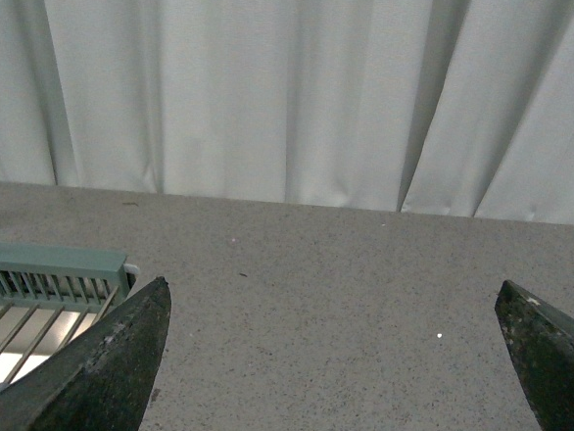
Q1. What is the direct line distance between point (427,107) and point (399,78) in cm? A rough figure will do.
A1. approx. 7 centimeters

Q2. Work out how far point (399,78) is from the camera's viewpoint. Use cm. A rough figure will do.
A2. approx. 52 centimeters

Q3. Which one is deeper in the image, point (427,107) or point (23,373)?
A3. point (427,107)

